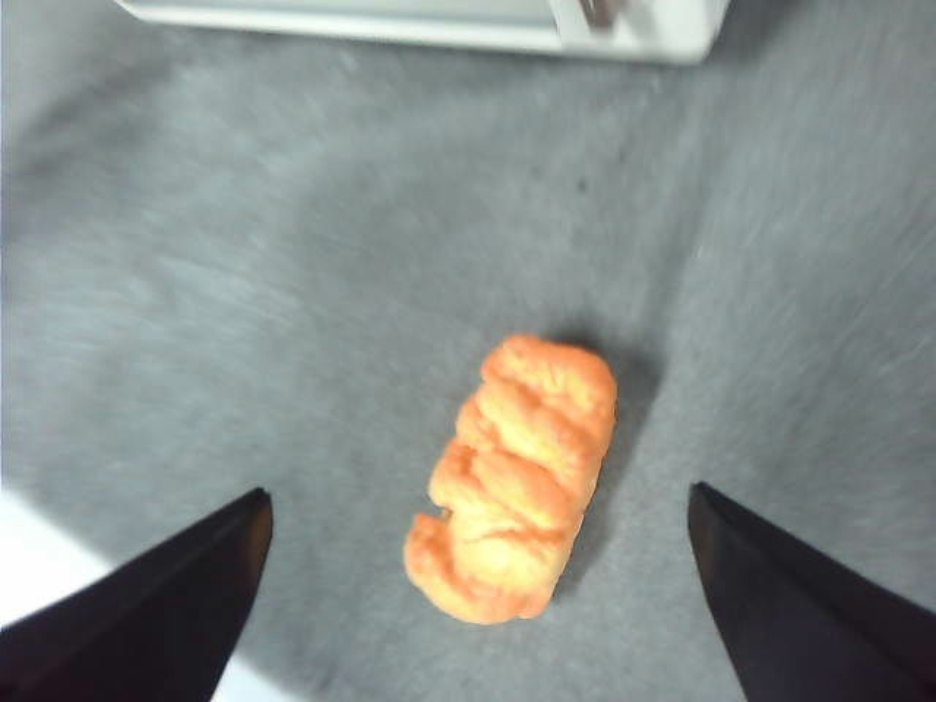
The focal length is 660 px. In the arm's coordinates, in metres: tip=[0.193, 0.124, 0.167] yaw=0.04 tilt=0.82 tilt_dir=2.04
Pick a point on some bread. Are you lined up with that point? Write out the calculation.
Bread: pixel (512, 483)
Where the gripper would land if lowered vertically: (636, 555)
Gap right in the picture ≈ -0.032 m
Gap up in the picture ≈ 0.021 m
Picture right, in the arm's axes = (cos(yaw), sin(yaw)) = (cos(0.04), sin(0.04)) = (0.999, 0.040)
Picture up, in the arm's axes = (-sin(yaw), cos(yaw)) = (-0.040, 0.999)
Move = gap right * picture right + gap up * picture up = -0.032 * (0.999, 0.040) + 0.021 * (-0.040, 0.999) = (-0.033, 0.020) m
Goal = tip + move = (0.193, 0.124) + (-0.033, 0.020) = (0.160, 0.144) m
Length of the move = sqrt((-0.033)^2 + 0.020^2) = 0.039 m
Lined up (within 0.02 m)? 0.039 >= 0.02, so no
